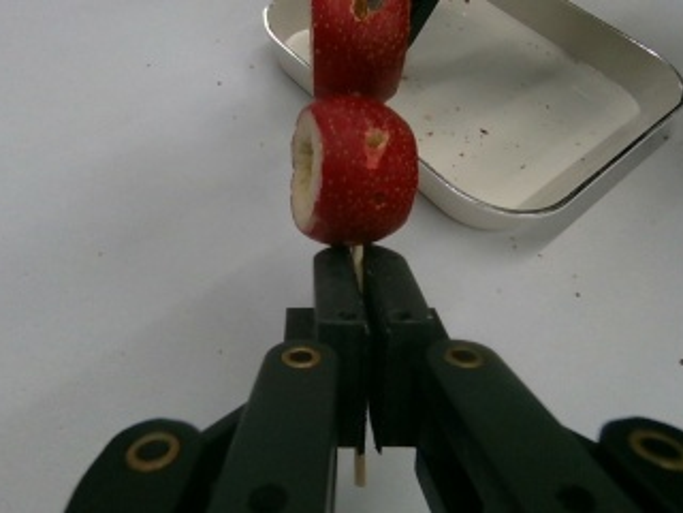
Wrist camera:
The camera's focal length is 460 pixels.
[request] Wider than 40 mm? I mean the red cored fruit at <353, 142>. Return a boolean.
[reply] False
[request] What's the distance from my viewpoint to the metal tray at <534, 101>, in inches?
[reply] Approximately 8.2 in
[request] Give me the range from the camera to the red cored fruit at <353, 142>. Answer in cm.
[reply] Approximately 8.2 cm
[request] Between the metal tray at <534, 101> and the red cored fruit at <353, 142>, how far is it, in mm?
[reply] Approximately 167 mm
